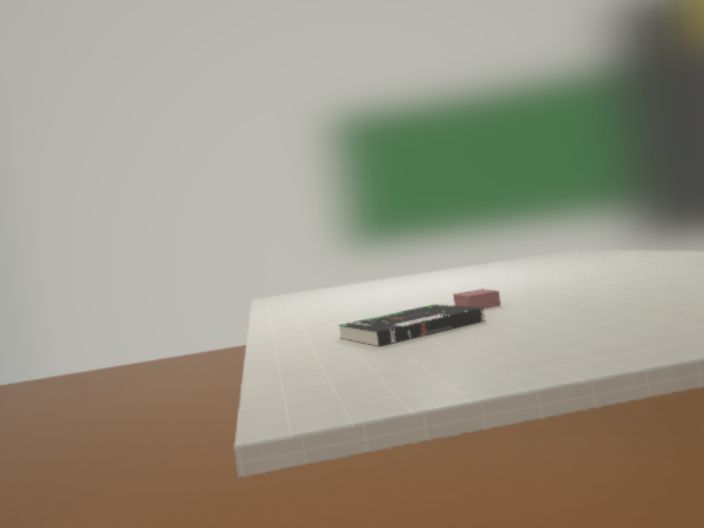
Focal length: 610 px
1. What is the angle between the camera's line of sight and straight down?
87°
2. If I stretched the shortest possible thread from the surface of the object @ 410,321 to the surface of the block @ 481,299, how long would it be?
6 cm
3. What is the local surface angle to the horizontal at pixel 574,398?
90°
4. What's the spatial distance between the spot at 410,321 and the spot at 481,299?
23 cm
